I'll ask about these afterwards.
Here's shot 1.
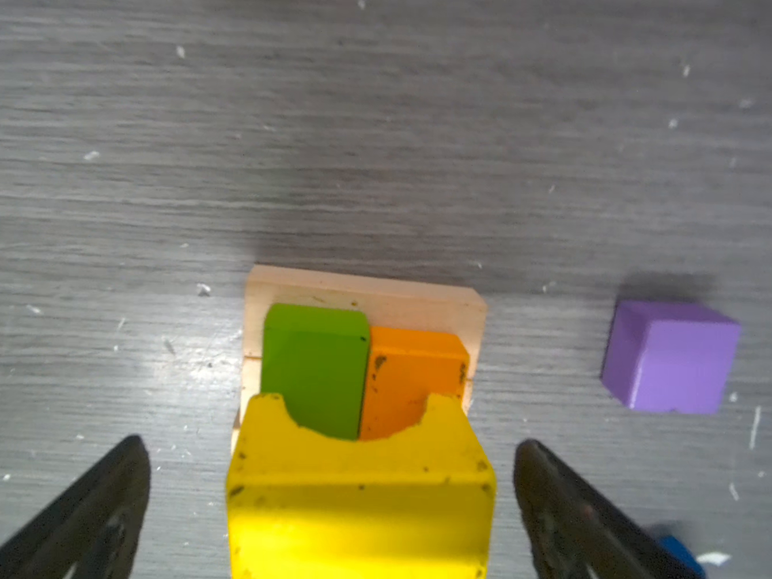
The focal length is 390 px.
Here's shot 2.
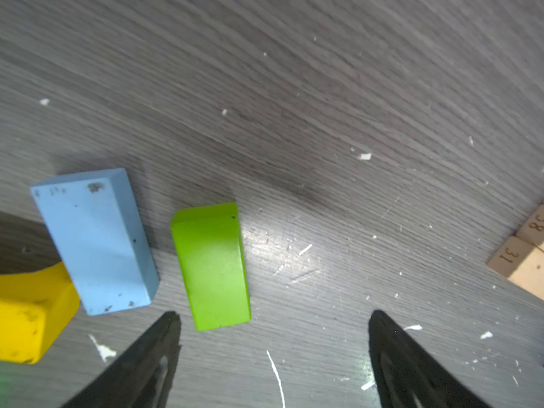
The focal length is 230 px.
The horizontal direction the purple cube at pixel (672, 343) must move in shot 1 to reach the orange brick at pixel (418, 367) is left.
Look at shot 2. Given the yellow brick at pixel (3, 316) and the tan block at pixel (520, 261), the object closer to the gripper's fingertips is the yellow brick.
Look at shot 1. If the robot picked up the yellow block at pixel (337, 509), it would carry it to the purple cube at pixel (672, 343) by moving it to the right in the frame.
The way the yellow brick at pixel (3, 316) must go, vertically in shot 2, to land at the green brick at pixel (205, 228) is up.
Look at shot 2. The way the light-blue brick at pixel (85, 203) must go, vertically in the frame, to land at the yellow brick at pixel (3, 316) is down.
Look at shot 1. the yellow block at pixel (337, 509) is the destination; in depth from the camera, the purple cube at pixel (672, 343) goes closer
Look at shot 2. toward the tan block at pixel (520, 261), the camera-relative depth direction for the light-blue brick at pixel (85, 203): farther
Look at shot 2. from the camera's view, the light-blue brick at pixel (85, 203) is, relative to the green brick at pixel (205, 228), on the left.
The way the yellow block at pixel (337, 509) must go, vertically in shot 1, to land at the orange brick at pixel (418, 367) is up.
